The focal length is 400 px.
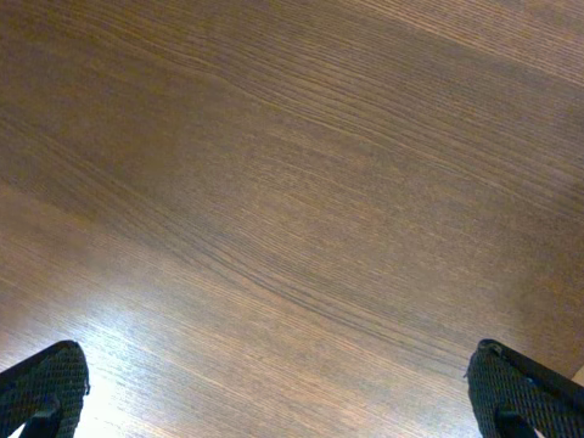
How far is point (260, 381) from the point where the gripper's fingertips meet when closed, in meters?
0.31

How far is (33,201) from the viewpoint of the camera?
0.40m

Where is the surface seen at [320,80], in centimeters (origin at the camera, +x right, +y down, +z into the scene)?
(2.5, -12.4, 35.6)

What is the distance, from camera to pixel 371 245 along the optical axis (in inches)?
14.14

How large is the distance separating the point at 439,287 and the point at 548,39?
22.7cm

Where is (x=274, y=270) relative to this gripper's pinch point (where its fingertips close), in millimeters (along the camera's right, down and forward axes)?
(-14, 15, 277)

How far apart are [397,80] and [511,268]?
191 mm

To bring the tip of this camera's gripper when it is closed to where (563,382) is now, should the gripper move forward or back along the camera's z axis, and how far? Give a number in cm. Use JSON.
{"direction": "back", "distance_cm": 2.4}

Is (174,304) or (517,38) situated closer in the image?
(517,38)

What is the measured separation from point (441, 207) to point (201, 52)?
261 mm

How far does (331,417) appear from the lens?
375mm

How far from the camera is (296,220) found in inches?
14.43

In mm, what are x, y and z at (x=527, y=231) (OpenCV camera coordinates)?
(202, 11, 342)

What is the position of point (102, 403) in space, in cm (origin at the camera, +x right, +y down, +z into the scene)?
(-19.8, 19.3, 40.5)

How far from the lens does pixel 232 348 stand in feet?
1.25

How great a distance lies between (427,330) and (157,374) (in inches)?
10.51

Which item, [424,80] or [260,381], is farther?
[260,381]

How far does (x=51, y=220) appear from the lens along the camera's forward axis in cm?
39.8

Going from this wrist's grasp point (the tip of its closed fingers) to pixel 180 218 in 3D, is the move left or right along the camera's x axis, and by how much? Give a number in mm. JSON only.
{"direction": "left", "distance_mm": 105}

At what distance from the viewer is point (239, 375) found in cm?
38.4

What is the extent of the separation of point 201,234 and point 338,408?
0.21m

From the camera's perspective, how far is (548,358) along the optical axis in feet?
1.14

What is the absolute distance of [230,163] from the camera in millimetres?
371

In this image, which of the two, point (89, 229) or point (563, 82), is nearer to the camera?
point (563, 82)

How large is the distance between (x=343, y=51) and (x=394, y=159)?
4.19 inches
